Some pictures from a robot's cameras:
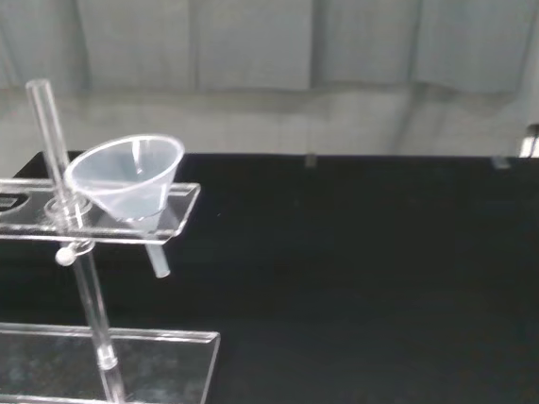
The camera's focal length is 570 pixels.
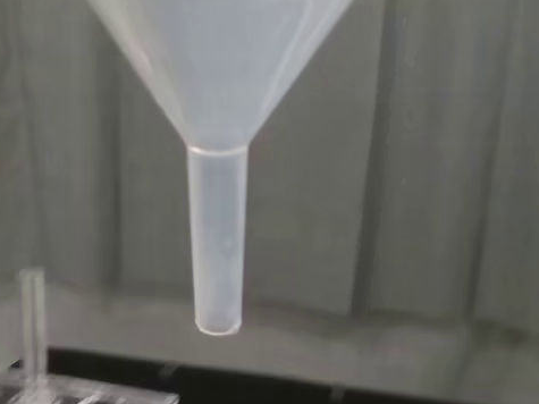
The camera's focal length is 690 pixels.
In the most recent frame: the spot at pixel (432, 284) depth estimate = 1271 mm
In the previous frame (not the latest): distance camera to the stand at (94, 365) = 558 mm
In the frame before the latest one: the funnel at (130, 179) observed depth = 451 mm
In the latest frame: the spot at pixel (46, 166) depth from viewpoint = 1393 mm
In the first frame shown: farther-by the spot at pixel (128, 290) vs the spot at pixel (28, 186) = 195 mm
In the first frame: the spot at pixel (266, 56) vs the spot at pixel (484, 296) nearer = the spot at pixel (484, 296)
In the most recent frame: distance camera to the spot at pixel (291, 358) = 1382 mm
